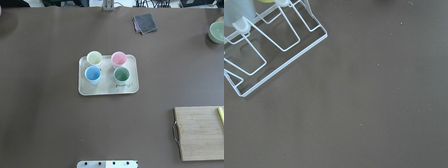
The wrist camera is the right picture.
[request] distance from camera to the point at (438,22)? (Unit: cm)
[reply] It's 43.9cm away.
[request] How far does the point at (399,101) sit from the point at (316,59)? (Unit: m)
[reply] Straight line: 0.197m.
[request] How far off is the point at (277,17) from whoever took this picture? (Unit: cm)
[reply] Roughly 45.8cm from the viewpoint.
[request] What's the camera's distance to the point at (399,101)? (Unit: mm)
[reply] The point at (399,101) sits about 409mm away.
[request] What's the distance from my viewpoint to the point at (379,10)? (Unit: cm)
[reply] That's 45.2cm.
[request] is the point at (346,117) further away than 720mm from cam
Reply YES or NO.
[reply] NO
